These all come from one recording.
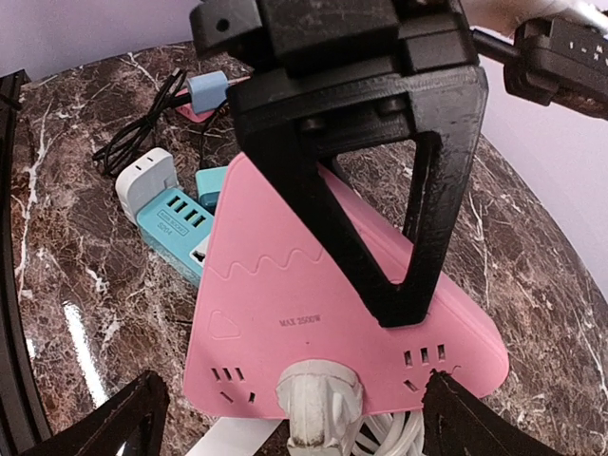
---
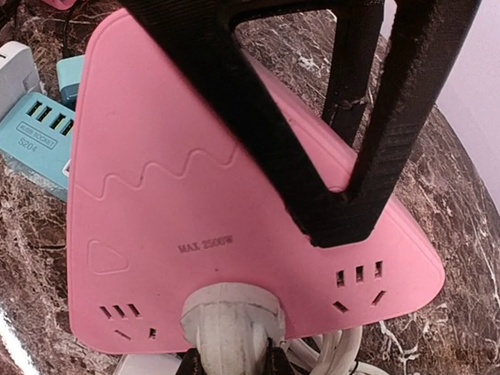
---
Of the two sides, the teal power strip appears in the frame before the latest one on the left.
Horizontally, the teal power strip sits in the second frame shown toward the left.
